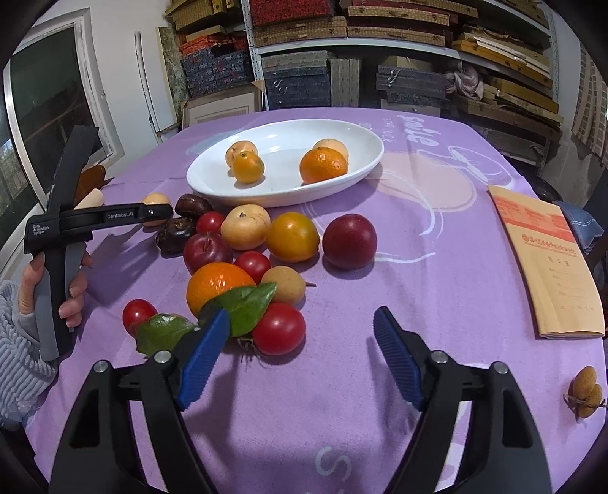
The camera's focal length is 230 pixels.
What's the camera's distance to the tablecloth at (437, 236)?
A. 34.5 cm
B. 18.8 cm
B. 18.8 cm

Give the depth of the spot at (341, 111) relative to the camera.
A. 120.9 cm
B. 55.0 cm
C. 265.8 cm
B. 55.0 cm

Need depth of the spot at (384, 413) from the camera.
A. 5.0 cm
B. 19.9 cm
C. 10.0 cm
C. 10.0 cm

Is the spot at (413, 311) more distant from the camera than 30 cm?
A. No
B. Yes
A. No

